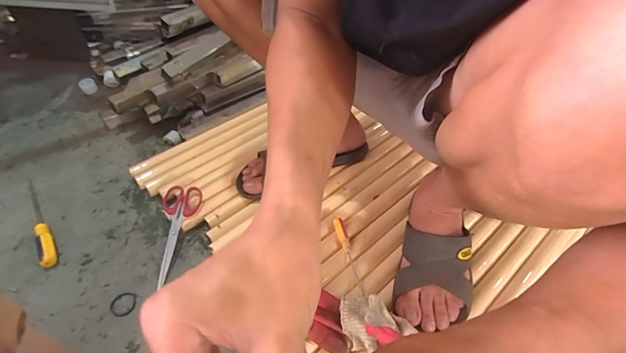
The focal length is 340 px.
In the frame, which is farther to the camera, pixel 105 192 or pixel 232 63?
pixel 232 63

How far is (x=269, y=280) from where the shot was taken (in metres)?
0.163

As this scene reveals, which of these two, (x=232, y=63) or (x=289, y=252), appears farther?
(x=232, y=63)

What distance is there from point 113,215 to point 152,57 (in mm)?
418

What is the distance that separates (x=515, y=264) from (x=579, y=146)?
44.6 cm

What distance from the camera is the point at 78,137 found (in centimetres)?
75.6

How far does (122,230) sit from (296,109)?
479 millimetres

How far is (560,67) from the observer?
132 millimetres

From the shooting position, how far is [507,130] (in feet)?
0.563

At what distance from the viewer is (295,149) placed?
0.751 feet

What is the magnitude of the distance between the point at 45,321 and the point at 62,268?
85 mm

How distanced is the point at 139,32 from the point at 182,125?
1.479ft

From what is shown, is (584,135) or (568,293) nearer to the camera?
(584,135)

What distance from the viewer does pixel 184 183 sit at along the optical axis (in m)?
0.632

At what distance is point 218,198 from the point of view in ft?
1.994

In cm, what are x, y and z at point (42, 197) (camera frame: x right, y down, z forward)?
(-50.1, 3.9, 63.0)

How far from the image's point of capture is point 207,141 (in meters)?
0.715

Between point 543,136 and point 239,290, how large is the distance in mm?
148

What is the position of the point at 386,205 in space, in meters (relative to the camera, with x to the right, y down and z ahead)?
(0.126, 0.049, 0.579)

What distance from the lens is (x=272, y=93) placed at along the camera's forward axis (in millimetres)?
287

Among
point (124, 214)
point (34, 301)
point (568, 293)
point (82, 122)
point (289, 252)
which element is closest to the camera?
point (289, 252)

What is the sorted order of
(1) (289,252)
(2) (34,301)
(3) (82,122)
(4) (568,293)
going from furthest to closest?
(3) (82,122) → (2) (34,301) → (4) (568,293) → (1) (289,252)

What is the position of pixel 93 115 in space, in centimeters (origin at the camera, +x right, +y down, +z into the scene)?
(-51.5, -14.2, 79.8)
